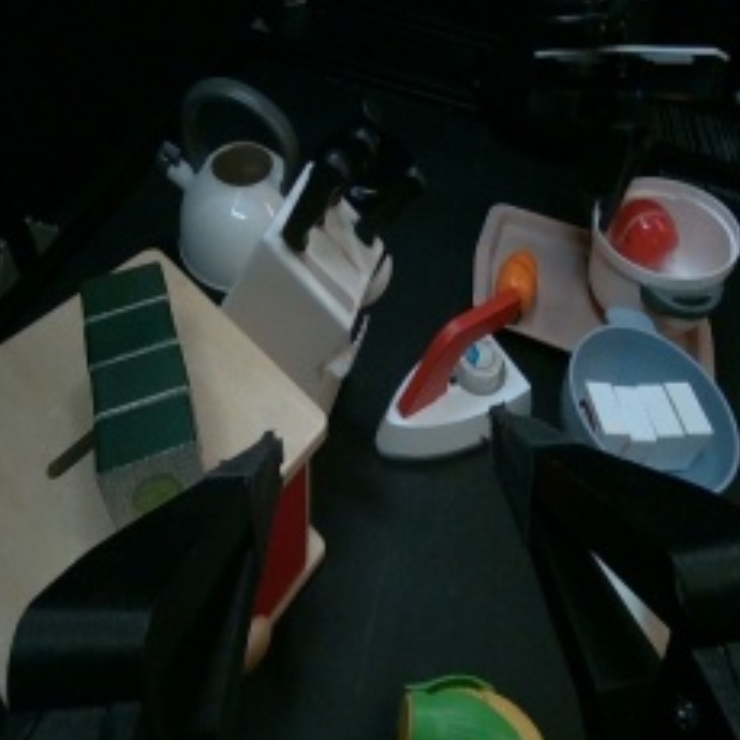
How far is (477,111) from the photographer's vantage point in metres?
0.72

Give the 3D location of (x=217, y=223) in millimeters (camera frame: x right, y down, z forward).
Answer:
(-139, -100, 459)

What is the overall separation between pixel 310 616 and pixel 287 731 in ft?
0.19

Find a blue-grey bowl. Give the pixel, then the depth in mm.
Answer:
(622, 358), 462 mm

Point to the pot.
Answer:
[619, 287]

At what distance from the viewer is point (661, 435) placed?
0.40 m

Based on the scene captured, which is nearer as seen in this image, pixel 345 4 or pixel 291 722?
pixel 291 722

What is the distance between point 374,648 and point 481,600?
0.08 metres

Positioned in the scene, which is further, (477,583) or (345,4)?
(345,4)

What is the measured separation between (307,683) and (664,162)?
67.9 centimetres

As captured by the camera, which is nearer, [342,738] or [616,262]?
[342,738]

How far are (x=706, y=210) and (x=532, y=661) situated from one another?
1.306ft

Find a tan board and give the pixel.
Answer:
(46, 432)

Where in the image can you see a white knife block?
[313, 255]

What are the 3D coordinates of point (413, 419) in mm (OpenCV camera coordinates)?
(36, 31, 415)

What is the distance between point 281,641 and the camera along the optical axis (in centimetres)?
34.6

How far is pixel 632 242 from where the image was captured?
0.51 meters

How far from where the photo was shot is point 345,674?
34.0 centimetres

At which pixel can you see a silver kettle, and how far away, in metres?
(230, 168), 0.472 metres

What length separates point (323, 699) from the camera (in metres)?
0.33

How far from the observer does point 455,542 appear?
0.40 metres

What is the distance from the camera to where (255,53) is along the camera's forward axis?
0.76 m
